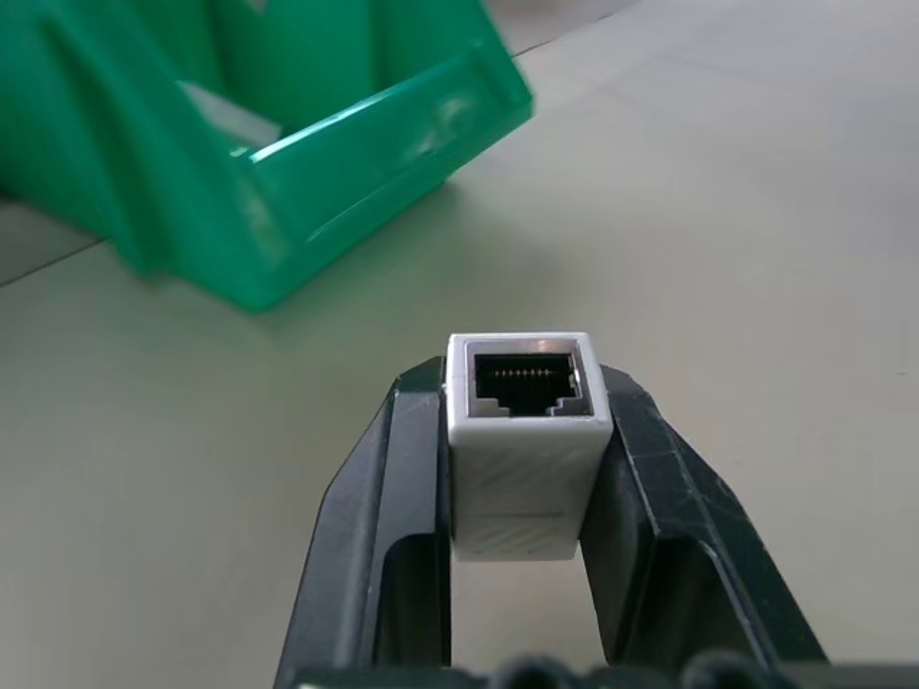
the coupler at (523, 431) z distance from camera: 7 cm
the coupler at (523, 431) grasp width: 2 cm
